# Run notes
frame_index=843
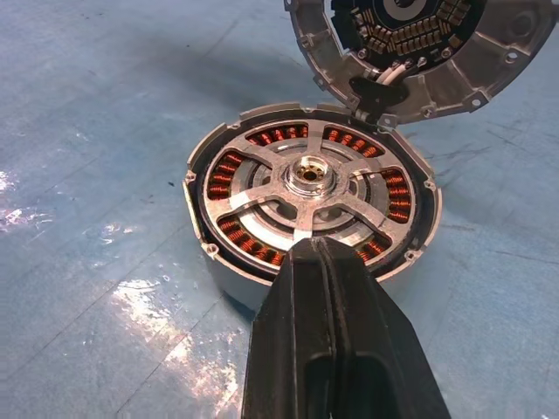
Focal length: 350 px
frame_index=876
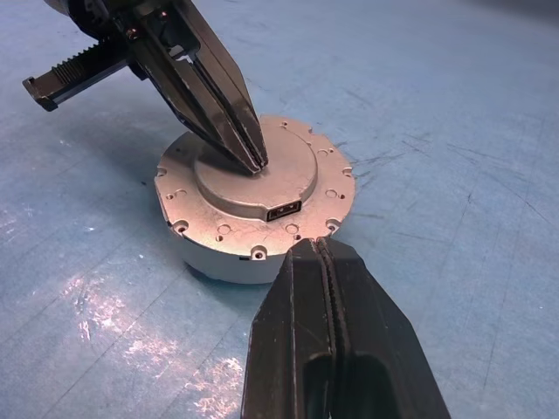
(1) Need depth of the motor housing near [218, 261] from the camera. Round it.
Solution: The depth is 14 centimetres.
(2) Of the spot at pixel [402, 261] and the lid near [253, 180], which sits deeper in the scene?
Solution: The farther one is the spot at pixel [402, 261].
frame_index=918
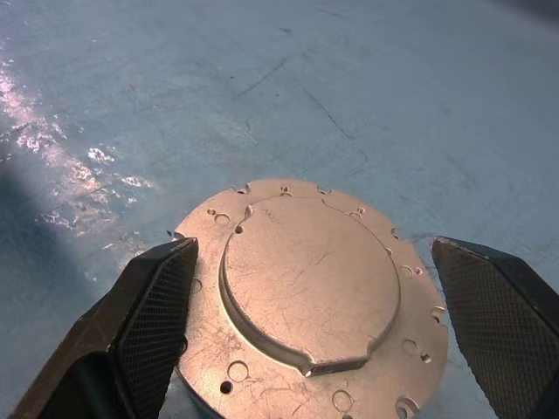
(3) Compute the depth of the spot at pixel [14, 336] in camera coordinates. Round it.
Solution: Approximately 13 centimetres.
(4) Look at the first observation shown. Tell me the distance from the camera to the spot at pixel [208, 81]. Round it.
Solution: Around 22 centimetres.
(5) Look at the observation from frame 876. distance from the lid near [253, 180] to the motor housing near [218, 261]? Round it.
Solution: Somewhere around 4 centimetres.
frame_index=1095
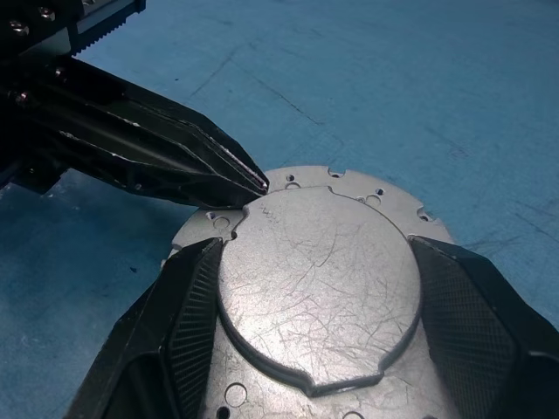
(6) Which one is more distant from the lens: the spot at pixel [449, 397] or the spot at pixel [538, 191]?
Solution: The spot at pixel [538, 191].
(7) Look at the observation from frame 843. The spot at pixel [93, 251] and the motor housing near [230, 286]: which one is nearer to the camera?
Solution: The motor housing near [230, 286] sits closer.
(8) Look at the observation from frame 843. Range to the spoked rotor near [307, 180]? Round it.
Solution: Maybe 13 centimetres.
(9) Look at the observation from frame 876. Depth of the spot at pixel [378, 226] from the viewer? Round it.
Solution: It's about 20 centimetres away.
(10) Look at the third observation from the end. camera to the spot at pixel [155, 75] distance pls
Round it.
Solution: That's 14 centimetres.
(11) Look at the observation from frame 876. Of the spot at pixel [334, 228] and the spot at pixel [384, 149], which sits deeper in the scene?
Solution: The spot at pixel [384, 149], by depth.
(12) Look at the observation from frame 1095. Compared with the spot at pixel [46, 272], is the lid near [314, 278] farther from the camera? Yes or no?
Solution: no
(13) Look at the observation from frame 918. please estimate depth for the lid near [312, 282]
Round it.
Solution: Roughly 9 centimetres.
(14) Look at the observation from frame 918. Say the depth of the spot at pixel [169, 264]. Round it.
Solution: It's 8 centimetres away.
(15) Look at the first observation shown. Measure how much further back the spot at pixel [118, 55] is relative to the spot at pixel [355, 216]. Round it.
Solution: Depth difference is 11 centimetres.
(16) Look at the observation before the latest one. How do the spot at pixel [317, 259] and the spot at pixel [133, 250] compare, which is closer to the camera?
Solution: Going with the spot at pixel [317, 259].
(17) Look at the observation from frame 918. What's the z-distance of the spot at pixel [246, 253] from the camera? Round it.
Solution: Roughly 10 centimetres from the viewpoint.
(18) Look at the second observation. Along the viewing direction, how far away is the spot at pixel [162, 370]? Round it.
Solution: Close to 14 centimetres.
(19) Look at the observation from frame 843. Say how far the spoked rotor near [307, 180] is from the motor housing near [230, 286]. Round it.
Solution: Roughly 5 centimetres in a straight line.
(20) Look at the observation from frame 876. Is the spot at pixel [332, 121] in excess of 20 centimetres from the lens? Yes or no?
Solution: yes
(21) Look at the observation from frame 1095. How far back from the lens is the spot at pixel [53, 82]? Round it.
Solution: The depth is 10 centimetres.
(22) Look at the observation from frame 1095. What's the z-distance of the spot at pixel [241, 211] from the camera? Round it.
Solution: About 12 centimetres from the camera.
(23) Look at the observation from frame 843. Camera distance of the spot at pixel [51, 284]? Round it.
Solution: The depth is 13 centimetres.
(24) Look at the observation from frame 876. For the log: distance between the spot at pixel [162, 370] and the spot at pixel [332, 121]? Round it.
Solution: Roughly 20 centimetres in a straight line.
